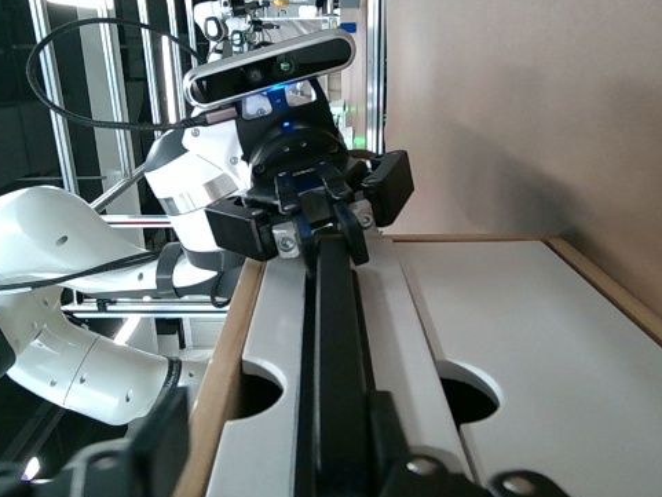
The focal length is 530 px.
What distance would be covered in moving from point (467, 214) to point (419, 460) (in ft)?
1.626

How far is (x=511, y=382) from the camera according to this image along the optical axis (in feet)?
0.678

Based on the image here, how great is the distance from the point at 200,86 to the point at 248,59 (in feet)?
0.112

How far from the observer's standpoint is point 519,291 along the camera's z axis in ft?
0.927

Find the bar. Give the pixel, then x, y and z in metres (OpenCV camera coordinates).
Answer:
[336,358], at (0.002, 0.033, 0.163)

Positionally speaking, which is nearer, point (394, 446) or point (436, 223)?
point (394, 446)

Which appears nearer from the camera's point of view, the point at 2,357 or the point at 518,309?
the point at 518,309

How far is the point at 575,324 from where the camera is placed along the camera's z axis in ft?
0.816

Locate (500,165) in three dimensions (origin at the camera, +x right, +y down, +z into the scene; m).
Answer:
(0.150, -0.074, 0.475)

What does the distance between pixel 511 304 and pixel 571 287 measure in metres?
0.044

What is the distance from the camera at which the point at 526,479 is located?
0.109m

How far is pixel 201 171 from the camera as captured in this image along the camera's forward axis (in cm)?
44.9

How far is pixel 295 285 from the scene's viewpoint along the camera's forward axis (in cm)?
28.1

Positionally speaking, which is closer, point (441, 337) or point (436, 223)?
point (441, 337)

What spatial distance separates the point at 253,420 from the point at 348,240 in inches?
3.92

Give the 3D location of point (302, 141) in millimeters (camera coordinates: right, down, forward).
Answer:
(-18, -68, 333)

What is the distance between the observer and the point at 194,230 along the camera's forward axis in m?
0.473

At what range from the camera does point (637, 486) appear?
0.159 meters
